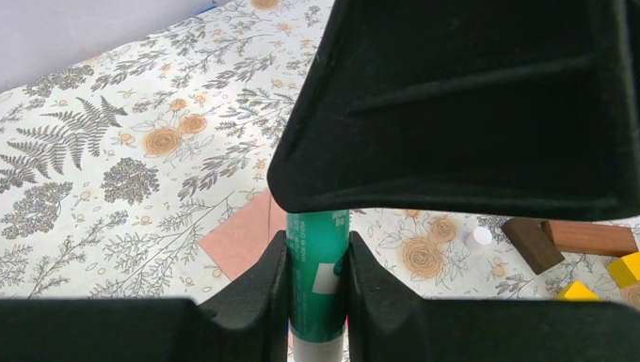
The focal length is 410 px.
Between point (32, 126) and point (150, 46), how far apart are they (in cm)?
17.7

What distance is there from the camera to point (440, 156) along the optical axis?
0.082 m

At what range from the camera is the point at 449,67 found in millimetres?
74

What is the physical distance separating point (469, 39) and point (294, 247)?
2.94 inches

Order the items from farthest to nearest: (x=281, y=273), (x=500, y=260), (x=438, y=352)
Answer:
(x=500, y=260), (x=281, y=273), (x=438, y=352)

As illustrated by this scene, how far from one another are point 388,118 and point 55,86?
21.71 inches

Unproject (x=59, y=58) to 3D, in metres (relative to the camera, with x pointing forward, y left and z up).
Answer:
(0.519, 0.331, 0.156)

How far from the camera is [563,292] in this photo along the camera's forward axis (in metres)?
0.372

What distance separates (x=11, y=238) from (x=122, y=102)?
7.58 inches

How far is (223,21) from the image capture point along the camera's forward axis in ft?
1.938

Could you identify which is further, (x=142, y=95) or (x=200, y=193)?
(x=142, y=95)

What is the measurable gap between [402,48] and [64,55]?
57.3 centimetres

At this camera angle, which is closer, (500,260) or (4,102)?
(500,260)

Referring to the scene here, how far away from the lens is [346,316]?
131 mm

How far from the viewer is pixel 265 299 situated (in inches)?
3.32

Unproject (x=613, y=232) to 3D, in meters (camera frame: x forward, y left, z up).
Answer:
(0.412, -0.307, -0.054)

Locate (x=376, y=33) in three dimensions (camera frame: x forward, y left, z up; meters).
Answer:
(0.079, -0.011, 0.029)

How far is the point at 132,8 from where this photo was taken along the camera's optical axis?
0.535 m

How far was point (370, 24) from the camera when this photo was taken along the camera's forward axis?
3.13 inches

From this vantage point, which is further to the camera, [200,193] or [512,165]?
[200,193]

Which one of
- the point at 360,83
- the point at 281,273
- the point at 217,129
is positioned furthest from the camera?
the point at 217,129

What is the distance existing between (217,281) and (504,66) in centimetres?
35.7

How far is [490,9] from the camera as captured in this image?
2.65 inches
